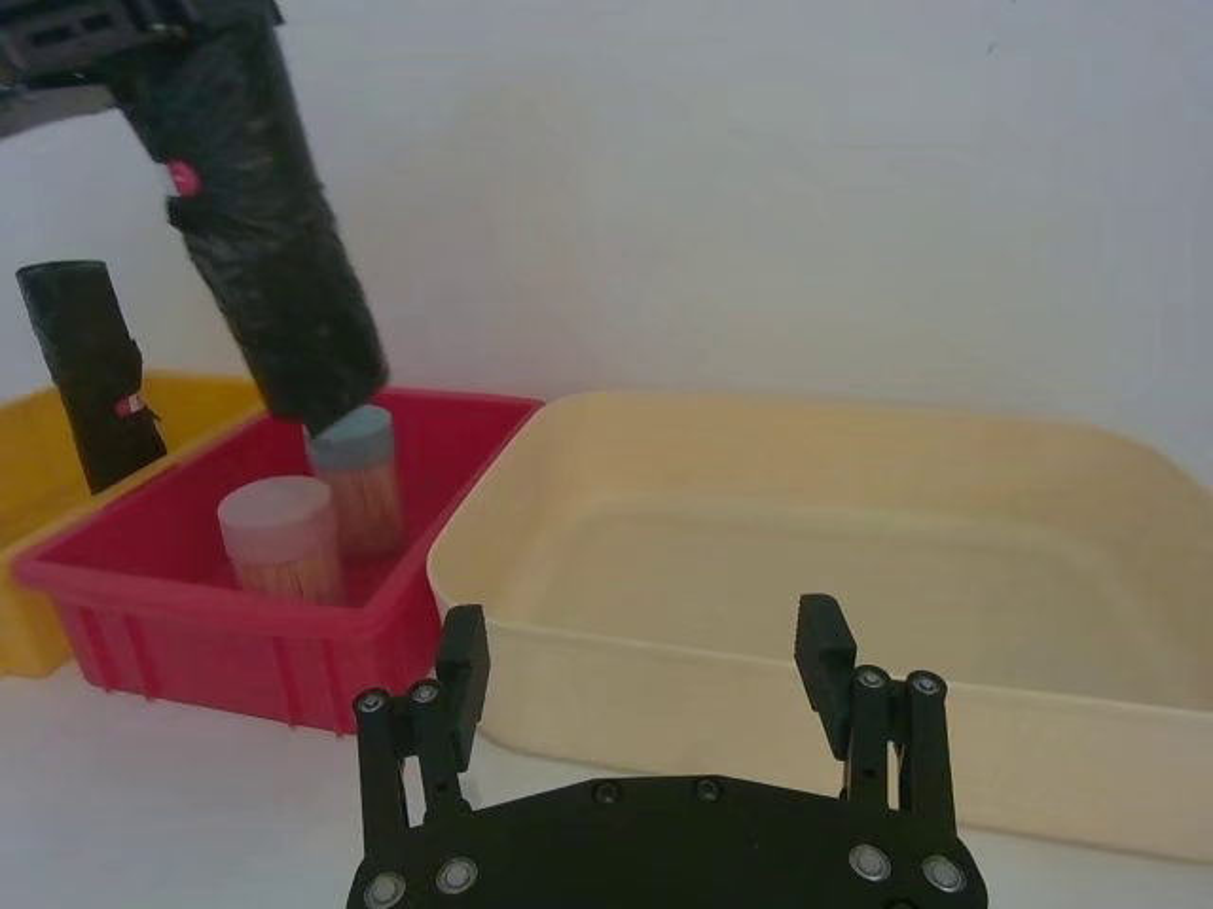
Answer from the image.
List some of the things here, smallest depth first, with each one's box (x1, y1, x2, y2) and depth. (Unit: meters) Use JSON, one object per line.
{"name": "red plastic basket", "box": [15, 390, 540, 731], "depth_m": 0.302}
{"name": "toothpick container", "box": [218, 475, 343, 604], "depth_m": 0.329}
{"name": "toothpick container", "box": [309, 405, 404, 559], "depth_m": 0.415}
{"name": "beige plastic bin", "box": [430, 394, 1213, 862], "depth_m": 0.444}
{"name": "yellow plastic basket", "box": [0, 371, 262, 676], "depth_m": 0.512}

